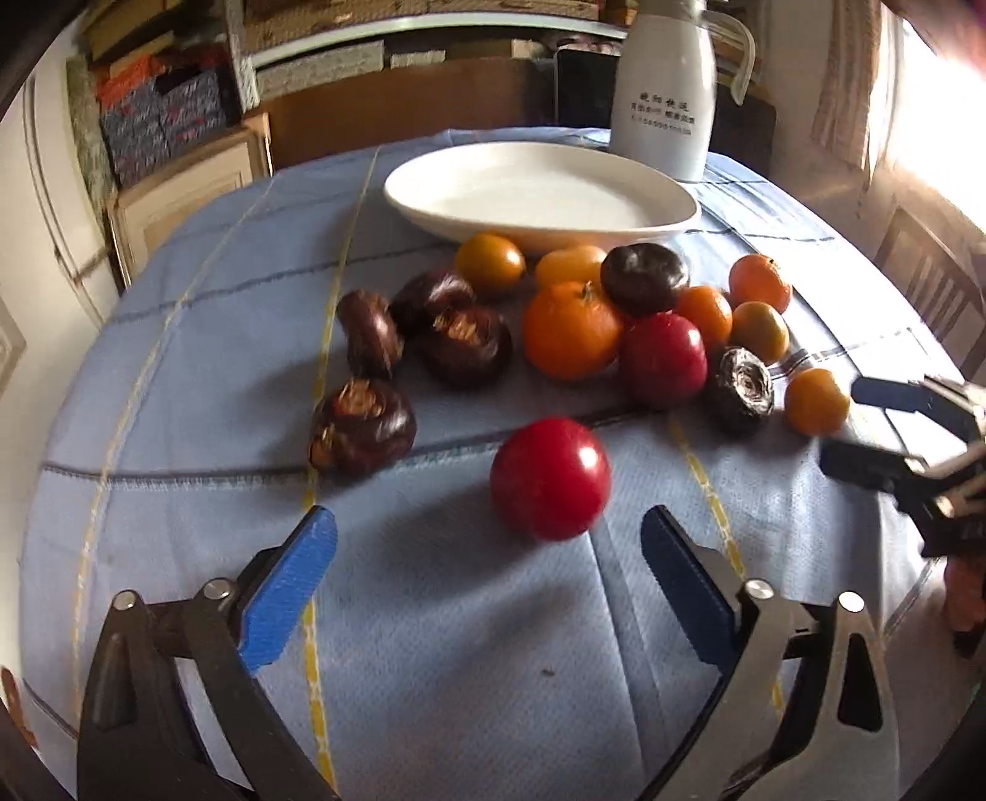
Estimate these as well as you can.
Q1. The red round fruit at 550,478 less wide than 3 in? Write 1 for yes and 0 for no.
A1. 1

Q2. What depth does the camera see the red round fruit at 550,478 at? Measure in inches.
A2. 4 in.

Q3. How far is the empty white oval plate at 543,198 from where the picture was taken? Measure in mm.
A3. 296 mm.

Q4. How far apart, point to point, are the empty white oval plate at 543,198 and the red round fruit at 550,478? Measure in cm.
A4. 28 cm.

